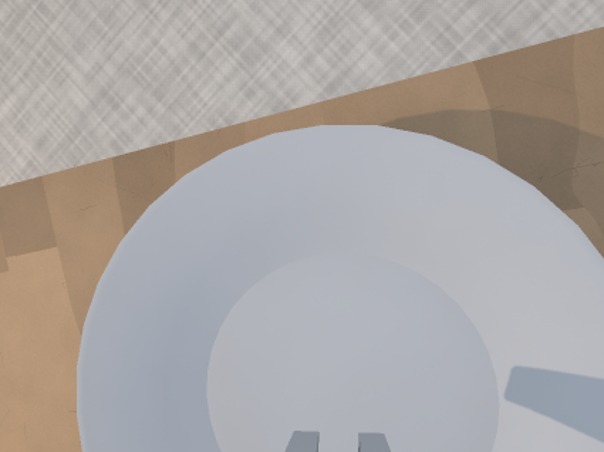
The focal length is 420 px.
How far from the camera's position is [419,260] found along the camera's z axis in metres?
0.151

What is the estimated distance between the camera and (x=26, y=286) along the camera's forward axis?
20.1 cm

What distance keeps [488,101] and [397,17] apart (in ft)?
0.153

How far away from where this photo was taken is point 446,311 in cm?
15.0

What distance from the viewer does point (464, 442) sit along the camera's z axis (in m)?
0.148

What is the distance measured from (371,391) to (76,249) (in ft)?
0.460

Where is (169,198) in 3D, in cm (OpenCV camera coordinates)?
(-4.6, -0.9, 15.6)

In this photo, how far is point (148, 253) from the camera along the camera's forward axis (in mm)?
162

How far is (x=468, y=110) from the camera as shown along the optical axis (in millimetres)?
153

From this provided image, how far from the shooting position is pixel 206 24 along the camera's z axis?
181 mm

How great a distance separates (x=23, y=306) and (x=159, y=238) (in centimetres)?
8.9

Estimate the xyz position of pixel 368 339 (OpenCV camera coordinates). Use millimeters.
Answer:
(26, 43, 157)

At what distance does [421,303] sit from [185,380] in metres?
0.100

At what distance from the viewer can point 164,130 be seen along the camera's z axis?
186 millimetres

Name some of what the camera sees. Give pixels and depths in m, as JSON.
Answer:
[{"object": "plate", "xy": [368, 337], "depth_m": 0.157}]
